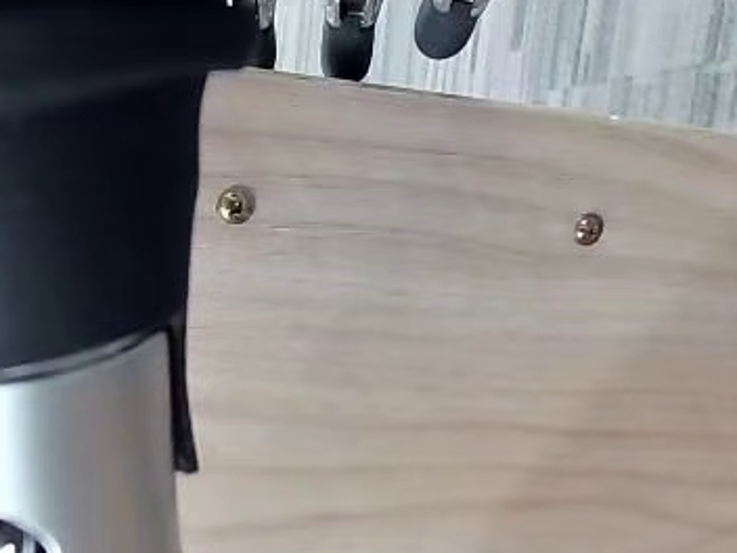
- what's the real distance point (222, 197) to point (271, 394)
(Unit: m)
= 0.058
- Point (256, 463) and point (694, 9): how much farther off is the second one? (Unit: m)
= 0.692
- Checking: how far is point (285, 128) from my camera right now? (Unit: m)
= 0.166
- Straight-line distance, point (604, 507) to point (694, 9)? (Unit: m)
= 0.832
- Between point (668, 359) and point (222, 197), which is at greater depth?
= point (668, 359)
- What's the depth to point (604, 507)? (Unit: m)
= 0.233
